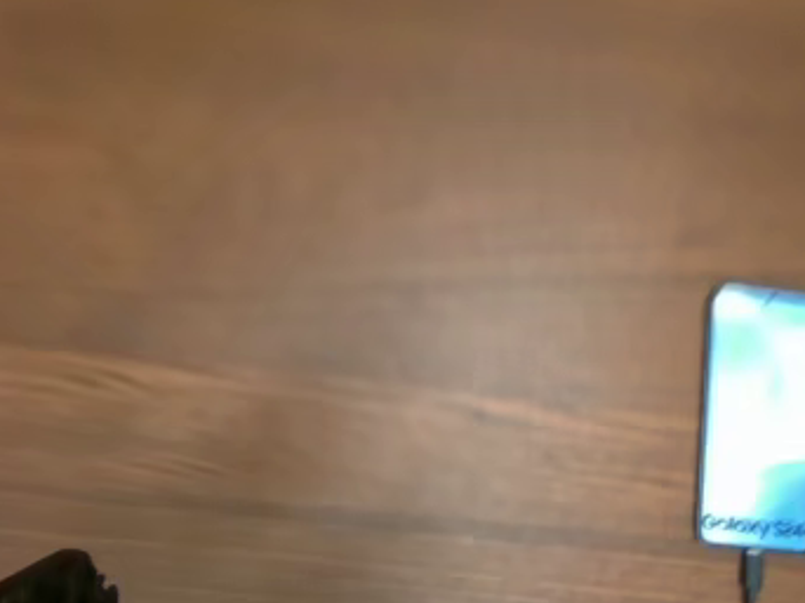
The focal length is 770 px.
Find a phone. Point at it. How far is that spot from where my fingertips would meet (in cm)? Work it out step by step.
Where the fingertips would meet: pixel (467, 596), depth ≈ 9.5 cm
Phone: pixel (768, 321), depth ≈ 48.8 cm
Ahead = object depth - fingertip depth = 48.8 - 9.5 = 39.3 cm
Right of the fingertips ≈ 18.8 cm
Down from the fingertips ≈ -3.6 cm
Distance = √(ahead² + right² + down²) = √(39.3² + 18.8² + (-3.6)²) = 43.7 cm
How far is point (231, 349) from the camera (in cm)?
44.2
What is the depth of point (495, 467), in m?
0.454
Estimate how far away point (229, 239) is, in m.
0.453
